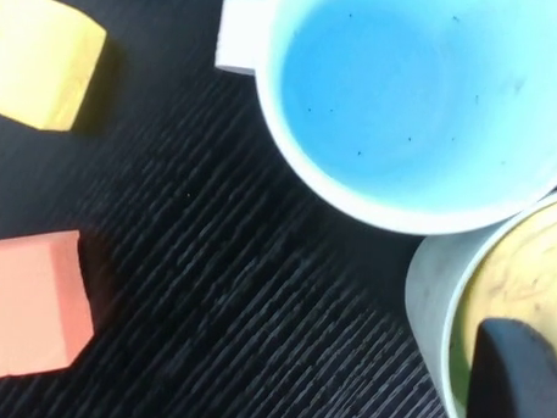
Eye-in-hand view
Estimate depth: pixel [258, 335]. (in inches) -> 10.3 inches
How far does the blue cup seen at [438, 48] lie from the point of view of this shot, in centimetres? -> 23.7 centimetres
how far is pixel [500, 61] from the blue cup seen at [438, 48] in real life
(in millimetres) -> 39 millimetres
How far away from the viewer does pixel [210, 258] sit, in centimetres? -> 26.0 centimetres
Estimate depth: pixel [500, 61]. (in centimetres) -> 20.1 centimetres
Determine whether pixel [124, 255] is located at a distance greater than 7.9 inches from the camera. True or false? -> true
